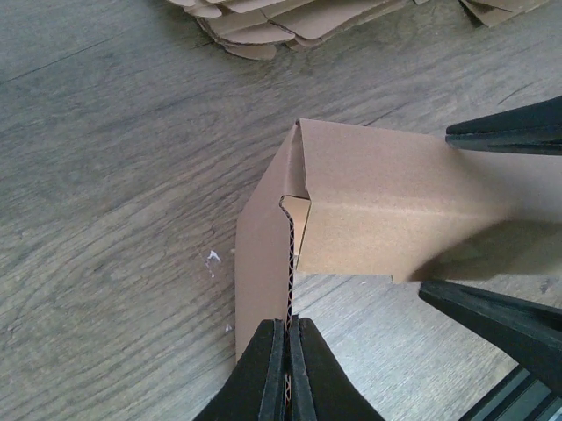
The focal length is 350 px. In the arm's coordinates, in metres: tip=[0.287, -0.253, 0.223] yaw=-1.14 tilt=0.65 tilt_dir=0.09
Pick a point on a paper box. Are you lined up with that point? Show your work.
Paper box: at (349, 199)
Where the gripper would land if lowered straight down: (227, 293)
Error right in the image ≈ 0.021 m
Error up in the image ≈ 0.041 m
Image right, in the arm's axes = (cos(yaw), sin(yaw)) = (cos(-1.14), sin(-1.14)) = (0.418, -0.909)
Image up, in the arm's axes = (-sin(yaw), cos(yaw)) = (0.909, 0.418)
Move = error right × image right + error up × image up = 0.021 × (0.418, -0.909) + 0.041 × (0.909, 0.418) = (0.046, -0.002) m
New position = tip + move = (0.287, -0.253) + (0.046, -0.002) = (0.333, -0.255) m
Distance to move = √(0.046² + (-0.002)²) = 0.046 m
Lined up (within 0.02 m)? 0.046 ≥ 0.02, so no
